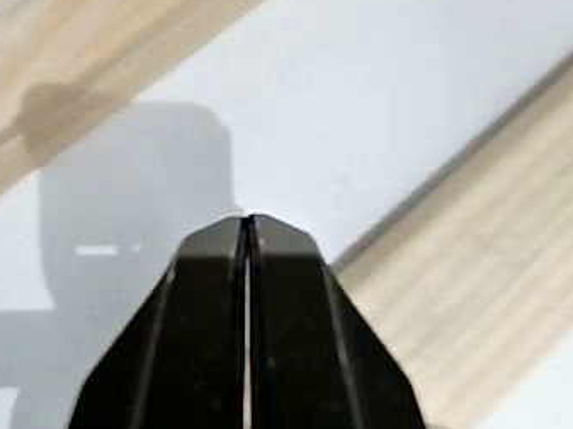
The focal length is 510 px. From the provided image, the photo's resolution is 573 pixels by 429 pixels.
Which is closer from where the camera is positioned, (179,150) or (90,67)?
(90,67)

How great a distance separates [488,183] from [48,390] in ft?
0.35

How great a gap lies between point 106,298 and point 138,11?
0.06 meters

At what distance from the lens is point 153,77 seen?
119mm

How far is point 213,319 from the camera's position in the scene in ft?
0.23

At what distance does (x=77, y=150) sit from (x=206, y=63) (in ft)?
0.12

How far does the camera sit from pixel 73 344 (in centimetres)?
11.3

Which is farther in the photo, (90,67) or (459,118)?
(459,118)

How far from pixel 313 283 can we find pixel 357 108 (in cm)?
6.6

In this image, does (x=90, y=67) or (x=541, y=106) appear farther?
(x=541, y=106)

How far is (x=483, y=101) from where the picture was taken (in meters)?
0.14

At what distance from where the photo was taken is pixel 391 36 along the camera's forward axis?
133 millimetres

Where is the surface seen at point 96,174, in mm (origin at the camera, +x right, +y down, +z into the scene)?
(-45, -9, 117)

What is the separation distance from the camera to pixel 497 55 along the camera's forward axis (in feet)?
0.45

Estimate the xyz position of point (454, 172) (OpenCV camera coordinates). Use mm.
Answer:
(39, -10, 124)

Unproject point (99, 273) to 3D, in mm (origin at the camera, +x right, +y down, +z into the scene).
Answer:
(-43, 13, 115)

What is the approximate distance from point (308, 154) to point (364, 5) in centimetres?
4.2

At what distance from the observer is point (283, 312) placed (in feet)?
0.23

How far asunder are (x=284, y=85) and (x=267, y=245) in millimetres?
56

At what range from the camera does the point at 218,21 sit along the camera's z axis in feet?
0.39

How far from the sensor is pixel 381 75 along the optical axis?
13.2 cm
